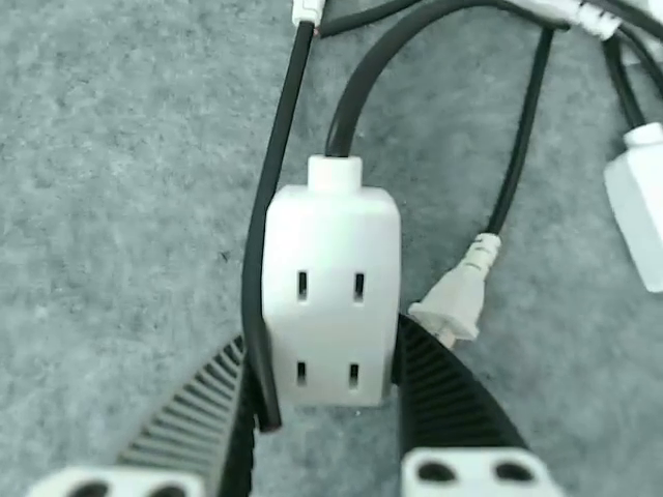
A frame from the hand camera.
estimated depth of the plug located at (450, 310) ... 14.6cm
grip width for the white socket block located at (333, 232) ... 3.1cm
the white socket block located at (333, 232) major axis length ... 5.9cm
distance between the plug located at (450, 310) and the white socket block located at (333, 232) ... 6.0cm
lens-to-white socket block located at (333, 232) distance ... 10.5cm
